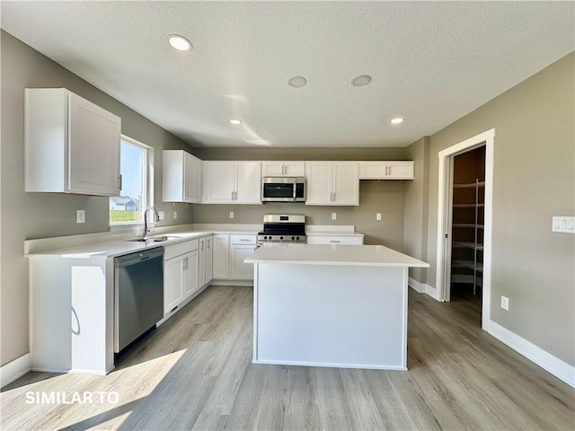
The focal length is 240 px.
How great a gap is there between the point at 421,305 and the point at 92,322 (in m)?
3.55

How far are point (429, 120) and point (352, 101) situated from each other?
49.7 inches

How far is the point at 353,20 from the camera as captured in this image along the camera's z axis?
4.93ft

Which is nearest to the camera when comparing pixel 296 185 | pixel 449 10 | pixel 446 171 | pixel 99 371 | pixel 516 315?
pixel 449 10

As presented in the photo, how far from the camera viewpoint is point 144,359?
79.4 inches

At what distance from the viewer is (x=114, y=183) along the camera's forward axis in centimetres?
228

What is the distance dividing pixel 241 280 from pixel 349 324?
8.02 ft

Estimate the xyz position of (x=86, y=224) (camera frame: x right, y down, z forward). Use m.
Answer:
(-1.91, 0.08, 2.31)

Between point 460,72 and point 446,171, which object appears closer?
point 460,72

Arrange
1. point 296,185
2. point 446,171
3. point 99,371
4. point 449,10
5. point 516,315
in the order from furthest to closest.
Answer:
point 296,185 > point 446,171 > point 516,315 > point 99,371 > point 449,10

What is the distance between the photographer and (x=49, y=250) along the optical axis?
1.95 meters

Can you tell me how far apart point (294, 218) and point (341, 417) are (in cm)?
322

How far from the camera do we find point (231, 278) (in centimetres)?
399

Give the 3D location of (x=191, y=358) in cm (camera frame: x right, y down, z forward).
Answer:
(-80, 120, 203)

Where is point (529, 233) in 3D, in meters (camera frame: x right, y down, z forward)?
(2.09, 0.16, 2.10)

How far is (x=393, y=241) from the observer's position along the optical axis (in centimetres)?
448

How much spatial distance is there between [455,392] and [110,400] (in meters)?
2.31

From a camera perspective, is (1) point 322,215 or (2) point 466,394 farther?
(1) point 322,215

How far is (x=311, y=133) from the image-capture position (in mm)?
3699

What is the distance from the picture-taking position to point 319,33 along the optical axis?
5.31ft

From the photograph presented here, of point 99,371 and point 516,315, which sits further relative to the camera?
point 516,315

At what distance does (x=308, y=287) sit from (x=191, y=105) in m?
2.35

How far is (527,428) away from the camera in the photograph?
139cm
